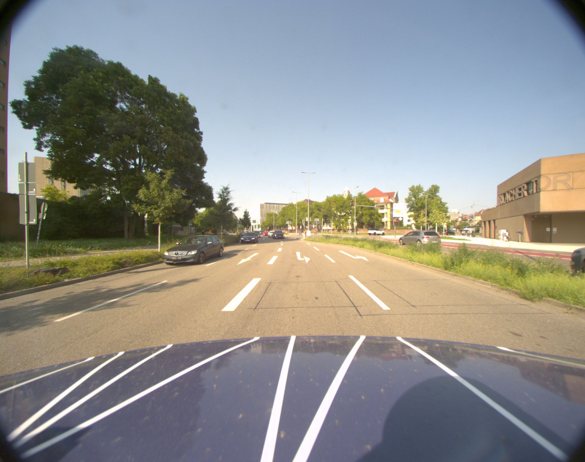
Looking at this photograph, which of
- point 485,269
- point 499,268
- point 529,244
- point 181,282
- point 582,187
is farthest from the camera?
point 529,244

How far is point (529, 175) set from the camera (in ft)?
65.1

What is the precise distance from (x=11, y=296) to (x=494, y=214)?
4454 cm

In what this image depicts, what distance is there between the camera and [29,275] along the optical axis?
20.8 feet

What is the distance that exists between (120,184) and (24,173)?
13.2 metres

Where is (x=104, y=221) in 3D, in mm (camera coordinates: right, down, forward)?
(-25771, -1643, 28023)

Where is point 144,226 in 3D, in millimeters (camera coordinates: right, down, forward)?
(-20104, -944, 27717)

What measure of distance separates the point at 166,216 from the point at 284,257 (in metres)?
7.48

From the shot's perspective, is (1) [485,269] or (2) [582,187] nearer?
(1) [485,269]

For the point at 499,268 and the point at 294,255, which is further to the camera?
the point at 294,255

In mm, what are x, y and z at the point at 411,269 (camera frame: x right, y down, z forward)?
(4690, 1456, 8205)

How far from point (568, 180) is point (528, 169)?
3347 mm

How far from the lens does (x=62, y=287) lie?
6435mm

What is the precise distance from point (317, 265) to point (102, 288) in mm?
7854

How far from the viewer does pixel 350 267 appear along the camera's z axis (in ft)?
29.9

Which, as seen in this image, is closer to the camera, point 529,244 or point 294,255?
point 294,255

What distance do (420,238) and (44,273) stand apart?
22.1 metres

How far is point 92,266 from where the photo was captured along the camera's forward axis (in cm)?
818

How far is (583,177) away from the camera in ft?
54.7

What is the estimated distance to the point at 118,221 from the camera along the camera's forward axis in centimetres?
2897

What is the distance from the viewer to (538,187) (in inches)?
713

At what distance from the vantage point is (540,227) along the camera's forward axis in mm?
20473

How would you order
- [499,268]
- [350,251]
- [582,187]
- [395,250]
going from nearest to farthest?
[499,268]
[395,250]
[350,251]
[582,187]
